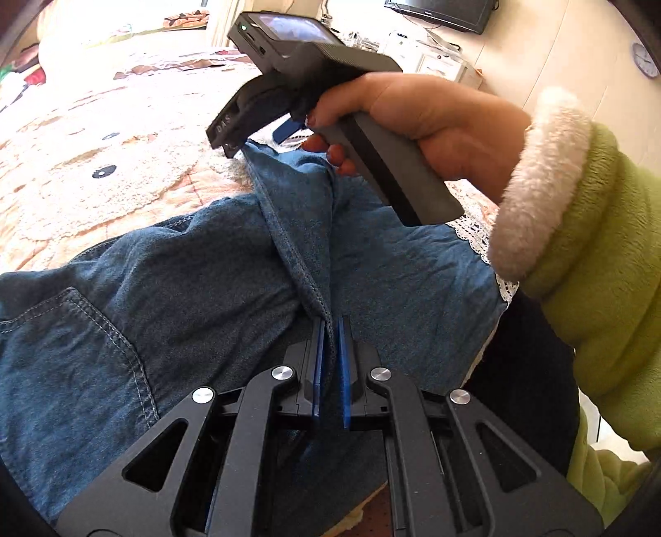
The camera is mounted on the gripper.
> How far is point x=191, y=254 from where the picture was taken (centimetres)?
9.6 cm
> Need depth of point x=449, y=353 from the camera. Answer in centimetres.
14.1 cm
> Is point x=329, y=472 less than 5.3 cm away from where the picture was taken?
no
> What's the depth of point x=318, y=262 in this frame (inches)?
5.2 in
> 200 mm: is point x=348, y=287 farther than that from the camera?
no
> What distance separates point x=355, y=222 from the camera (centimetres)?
19.3 cm
